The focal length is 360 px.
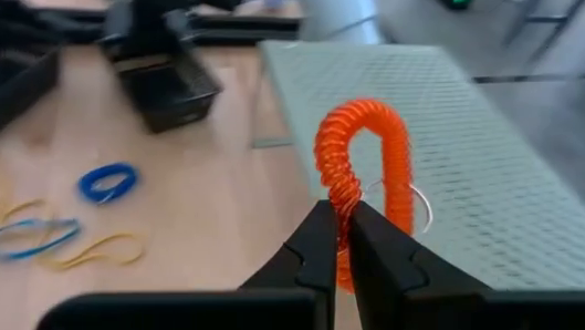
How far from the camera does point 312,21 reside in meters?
0.511

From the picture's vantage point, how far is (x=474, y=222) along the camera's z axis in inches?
10.21

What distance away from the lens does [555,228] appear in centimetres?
26.8

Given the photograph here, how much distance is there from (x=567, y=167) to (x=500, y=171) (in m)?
2.181

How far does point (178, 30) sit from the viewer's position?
566 millimetres

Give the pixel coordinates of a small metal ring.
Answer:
(419, 207)

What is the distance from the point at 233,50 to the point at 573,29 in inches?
164.72

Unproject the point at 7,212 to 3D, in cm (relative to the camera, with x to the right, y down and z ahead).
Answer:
(-27.8, 4.6, 36.3)

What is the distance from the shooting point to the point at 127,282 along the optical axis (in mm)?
339

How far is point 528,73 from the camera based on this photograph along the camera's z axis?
2.631 m

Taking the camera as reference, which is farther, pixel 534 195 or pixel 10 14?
pixel 10 14

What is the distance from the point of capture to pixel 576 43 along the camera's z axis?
3202 millimetres

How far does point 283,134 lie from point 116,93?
234mm

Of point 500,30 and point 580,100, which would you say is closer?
point 580,100

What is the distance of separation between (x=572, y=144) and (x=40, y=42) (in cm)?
265.4

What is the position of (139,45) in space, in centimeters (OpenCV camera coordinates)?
(-22.4, -17.5, 53.4)

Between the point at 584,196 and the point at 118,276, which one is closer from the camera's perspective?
the point at 118,276

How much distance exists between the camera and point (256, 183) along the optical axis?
17.36 inches
